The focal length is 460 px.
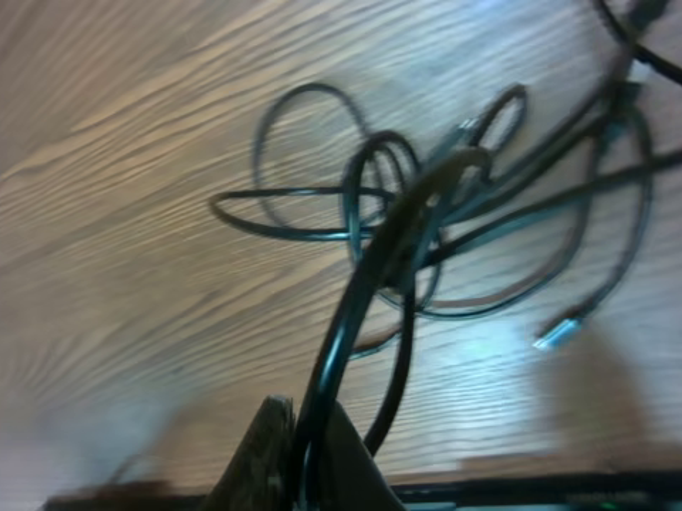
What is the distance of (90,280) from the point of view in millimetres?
410

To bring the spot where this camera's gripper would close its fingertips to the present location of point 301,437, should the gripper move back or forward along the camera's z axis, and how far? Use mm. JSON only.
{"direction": "back", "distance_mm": 19}

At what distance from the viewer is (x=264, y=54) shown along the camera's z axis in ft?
0.942

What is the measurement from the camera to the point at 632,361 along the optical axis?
0.288 m

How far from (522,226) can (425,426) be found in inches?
6.69

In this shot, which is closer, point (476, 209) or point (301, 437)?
point (301, 437)

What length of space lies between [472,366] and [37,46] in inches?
15.74

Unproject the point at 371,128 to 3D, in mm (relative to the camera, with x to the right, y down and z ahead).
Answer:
(18, -78, 284)

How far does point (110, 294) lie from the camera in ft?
1.338

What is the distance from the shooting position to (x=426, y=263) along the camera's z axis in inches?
11.98

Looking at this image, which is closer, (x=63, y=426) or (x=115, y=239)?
(x=115, y=239)

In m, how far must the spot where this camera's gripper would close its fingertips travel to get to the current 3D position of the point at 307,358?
0.273

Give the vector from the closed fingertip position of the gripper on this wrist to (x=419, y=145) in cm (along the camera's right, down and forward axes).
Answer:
(5.2, -10.0, 18.4)

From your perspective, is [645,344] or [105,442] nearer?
[645,344]

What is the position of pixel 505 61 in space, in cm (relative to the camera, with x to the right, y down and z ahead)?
(8.7, -10.4, 25.0)

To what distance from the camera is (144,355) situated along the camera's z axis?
423 mm

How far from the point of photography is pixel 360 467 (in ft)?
0.219

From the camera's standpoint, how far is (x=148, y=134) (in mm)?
334

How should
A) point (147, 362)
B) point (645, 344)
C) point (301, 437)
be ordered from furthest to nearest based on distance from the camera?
1. point (147, 362)
2. point (645, 344)
3. point (301, 437)

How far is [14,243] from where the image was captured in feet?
1.392

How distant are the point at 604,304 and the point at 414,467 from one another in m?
0.193

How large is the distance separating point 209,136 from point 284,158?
0.059 metres

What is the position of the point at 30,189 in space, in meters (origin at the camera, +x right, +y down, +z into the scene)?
(-0.276, -0.059, 0.392)

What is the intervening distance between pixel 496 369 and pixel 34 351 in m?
0.463

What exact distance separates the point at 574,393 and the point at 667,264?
0.326 ft

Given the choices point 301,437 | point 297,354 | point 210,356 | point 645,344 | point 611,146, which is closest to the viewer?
point 301,437

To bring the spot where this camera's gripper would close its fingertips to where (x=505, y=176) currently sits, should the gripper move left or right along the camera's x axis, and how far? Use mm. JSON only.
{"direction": "right", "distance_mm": 100}
